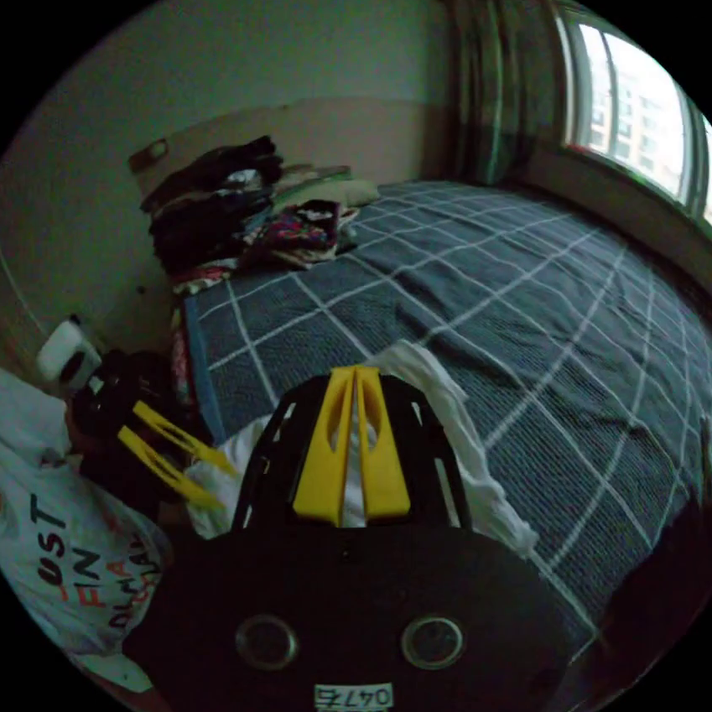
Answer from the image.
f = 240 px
Which object lies further away from the lens, pixel x=458, y=254 or pixel x=381, y=311?
Answer:
Farther: pixel x=458, y=254
Measure pixel x=364, y=215 to pixel x=312, y=170, straight line. [millimetres] No need to be exact.
Answer:
They're about 385mm apart.
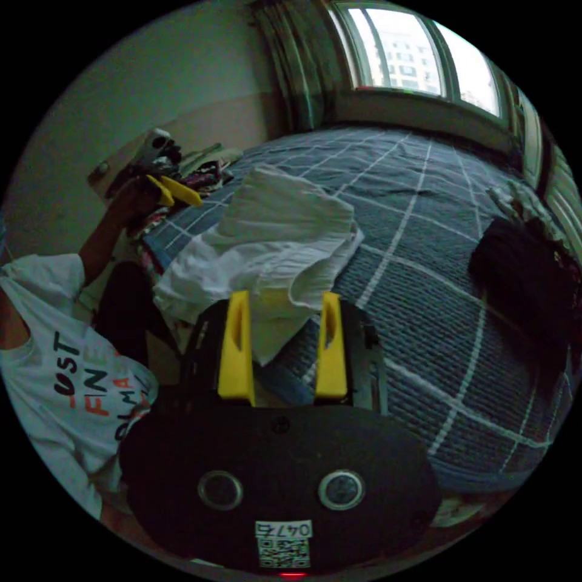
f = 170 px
Which object lies further away from the lens, pixel x=327, y=157 or pixel x=418, y=382?
Answer:
Farther: pixel x=327, y=157
Measure pixel x=404, y=382 to pixel x=418, y=382, straight line. [millimetres] No need to be exact.
Answer:
They're about 20mm apart.
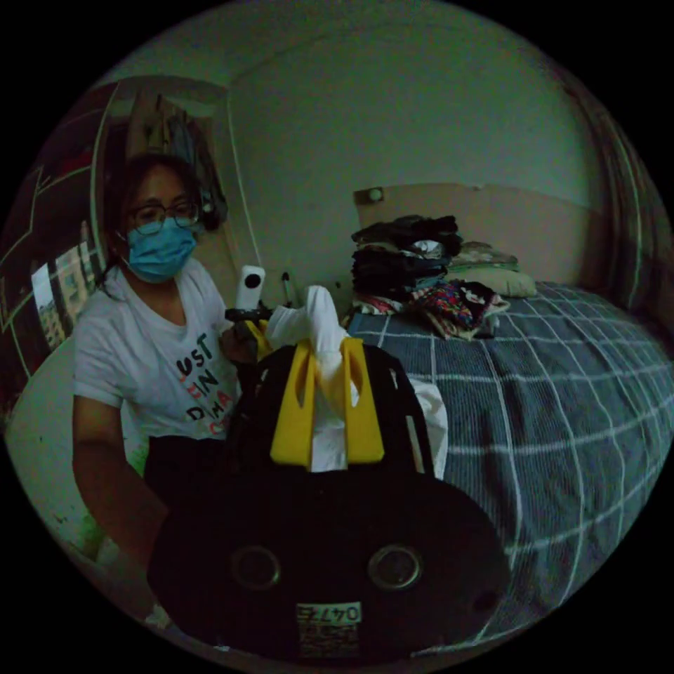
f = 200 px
Which object lies further away from the lens, pixel x=301, y=202 or pixel x=369, y=453?
Answer:
Farther: pixel x=301, y=202
Measure pixel x=369, y=453 to pixel x=216, y=247, straight line. [millimetres] No need to be exact.
Answer:
They're about 1951mm apart.
